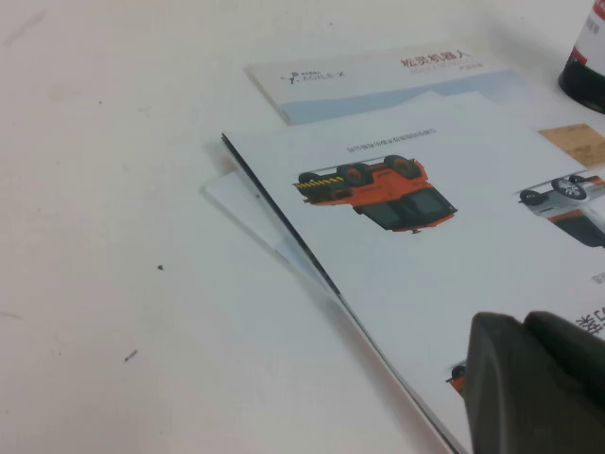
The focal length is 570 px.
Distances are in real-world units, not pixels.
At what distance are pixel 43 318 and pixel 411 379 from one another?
16.0cm

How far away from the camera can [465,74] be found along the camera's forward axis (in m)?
0.452

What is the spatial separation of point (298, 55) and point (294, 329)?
0.853ft

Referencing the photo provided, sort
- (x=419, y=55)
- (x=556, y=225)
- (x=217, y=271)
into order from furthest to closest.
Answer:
(x=419, y=55), (x=556, y=225), (x=217, y=271)

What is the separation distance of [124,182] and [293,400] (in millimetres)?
157

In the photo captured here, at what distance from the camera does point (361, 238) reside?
11.76 inches

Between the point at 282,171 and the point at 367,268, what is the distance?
0.270ft

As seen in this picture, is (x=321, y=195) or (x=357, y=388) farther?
(x=321, y=195)

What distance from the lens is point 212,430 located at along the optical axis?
22.3cm

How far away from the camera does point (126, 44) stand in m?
0.423

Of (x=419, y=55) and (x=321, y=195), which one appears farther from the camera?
(x=419, y=55)

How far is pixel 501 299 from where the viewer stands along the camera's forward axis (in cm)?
27.7

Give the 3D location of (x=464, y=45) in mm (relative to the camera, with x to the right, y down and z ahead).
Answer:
(135, -158, 490)

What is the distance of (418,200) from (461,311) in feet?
0.262

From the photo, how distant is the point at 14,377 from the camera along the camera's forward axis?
23.3cm

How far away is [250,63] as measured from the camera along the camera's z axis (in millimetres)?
426

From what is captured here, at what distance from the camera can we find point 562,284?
289mm

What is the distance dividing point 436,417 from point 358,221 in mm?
114

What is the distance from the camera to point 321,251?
288mm

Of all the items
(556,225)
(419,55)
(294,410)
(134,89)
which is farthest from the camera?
(419,55)

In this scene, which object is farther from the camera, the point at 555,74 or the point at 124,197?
the point at 555,74

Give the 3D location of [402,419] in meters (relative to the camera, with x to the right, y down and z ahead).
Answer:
(0.039, 0.075, 0.233)

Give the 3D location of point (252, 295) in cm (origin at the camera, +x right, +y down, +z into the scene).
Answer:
(-2.4, 2.9, 26.8)
